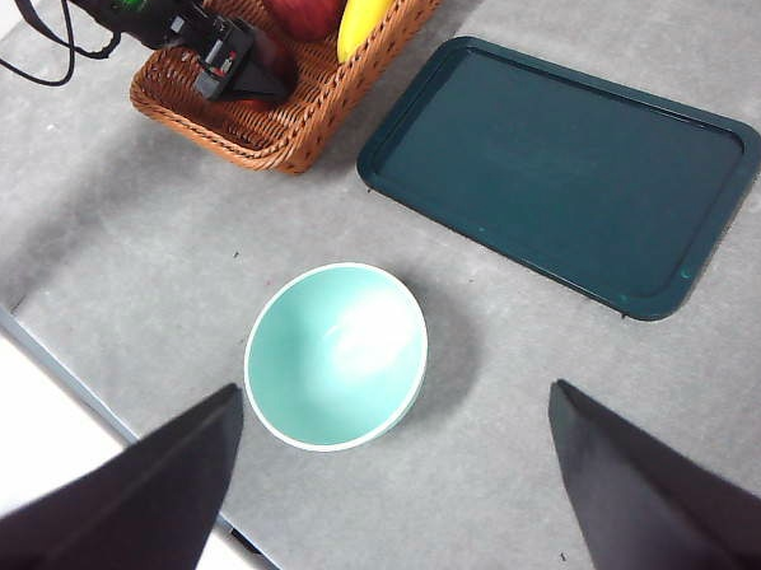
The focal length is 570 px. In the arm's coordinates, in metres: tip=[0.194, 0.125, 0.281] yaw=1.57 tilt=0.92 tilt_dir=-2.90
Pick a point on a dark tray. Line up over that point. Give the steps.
Dark tray: pixel (607, 185)
Spot straight below the gripper: (520, 521)
Offset right in the picture ≈ 0.083 m
Offset up in the picture ≈ 0.218 m
Picture right, in the arm's axes = (cos(yaw), sin(yaw)) = (cos(1.57), sin(1.57)) = (0.001, 1.000)
Picture up, in the arm's axes = (-sin(yaw), cos(yaw)) = (-1.000, 0.001)
Move = offset right * picture right + offset up * picture up = 0.083 * (0.001, 1.000) + 0.218 * (-1.000, 0.001) = (-0.218, 0.083) m
Target = tip + move = (0.194, 0.125) + (-0.218, 0.083) = (-0.024, 0.208) m
Length of the move = sqrt((-0.218)^2 + 0.083^2) = 0.233 m
Lined up already (within 0.02 m)? 0.233 >= 0.02, so no
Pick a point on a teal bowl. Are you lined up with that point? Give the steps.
Teal bowl: pixel (336, 354)
Spot straight below the gripper: (520, 521)
Offset right in the picture ≈ -0.119 m
Offset up in the picture ≈ 0.110 m
Picture right, in the arm's axes = (cos(yaw), sin(yaw)) = (cos(1.57), sin(1.57)) = (0.001, 1.000)
Picture up, in the arm's axes = (-sin(yaw), cos(yaw)) = (-1.000, 0.001)
Move = offset right * picture right + offset up * picture up = -0.119 * (0.001, 1.000) + 0.110 * (-1.000, 0.001) = (-0.110, -0.119) m
Target = tip + move = (0.194, 0.125) + (-0.110, -0.119) = (0.084, 0.006) m
Length of the move = sqrt((-0.110)^2 + (-0.119)^2) = 0.162 m
Lined up (within 0.02 m)? 0.162 >= 0.02, so no
